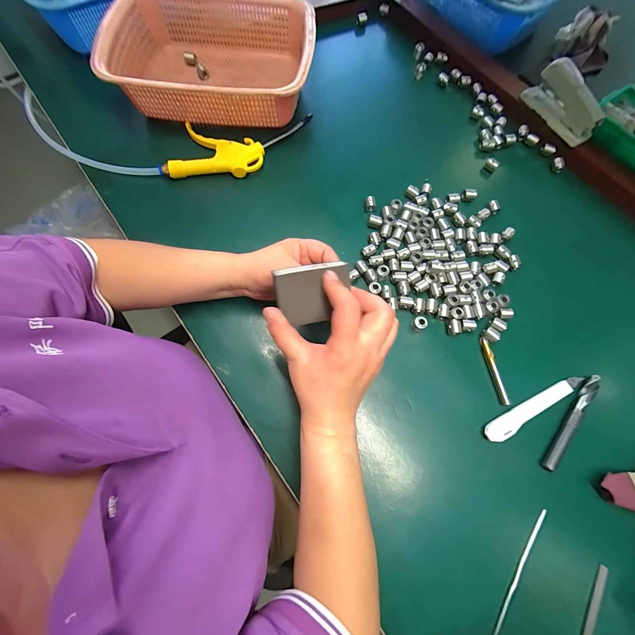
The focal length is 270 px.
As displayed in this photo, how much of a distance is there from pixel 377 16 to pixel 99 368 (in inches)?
28.74

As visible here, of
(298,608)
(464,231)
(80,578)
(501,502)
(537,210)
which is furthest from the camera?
(537,210)

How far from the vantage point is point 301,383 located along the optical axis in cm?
23.5

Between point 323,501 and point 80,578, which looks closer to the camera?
point 80,578

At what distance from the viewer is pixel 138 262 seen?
0.298 meters

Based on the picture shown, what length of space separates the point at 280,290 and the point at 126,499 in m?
0.186

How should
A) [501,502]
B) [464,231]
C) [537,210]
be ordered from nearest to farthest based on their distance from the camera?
[501,502], [464,231], [537,210]

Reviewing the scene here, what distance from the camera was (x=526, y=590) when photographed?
27.2 centimetres

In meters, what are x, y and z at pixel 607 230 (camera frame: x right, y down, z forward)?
(0.497, -0.149, 0.468)

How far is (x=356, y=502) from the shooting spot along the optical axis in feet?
0.778

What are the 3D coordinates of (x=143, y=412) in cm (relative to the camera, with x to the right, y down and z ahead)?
(-14.3, 7.8, 22.4)

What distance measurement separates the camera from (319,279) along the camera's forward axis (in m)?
0.242

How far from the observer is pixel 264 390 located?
0.324 metres

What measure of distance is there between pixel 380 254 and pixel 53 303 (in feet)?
1.146

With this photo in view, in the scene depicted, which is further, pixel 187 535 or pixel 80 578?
pixel 187 535

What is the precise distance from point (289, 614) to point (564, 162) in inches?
25.99

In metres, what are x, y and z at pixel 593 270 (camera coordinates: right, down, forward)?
(0.507, -0.086, 0.500)

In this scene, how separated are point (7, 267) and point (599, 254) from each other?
802mm

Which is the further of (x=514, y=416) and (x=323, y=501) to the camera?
(x=514, y=416)

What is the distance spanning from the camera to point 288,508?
1.327ft

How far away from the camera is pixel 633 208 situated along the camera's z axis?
43.2cm

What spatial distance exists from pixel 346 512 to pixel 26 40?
3.399ft

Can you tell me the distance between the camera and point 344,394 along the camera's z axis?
0.756 ft
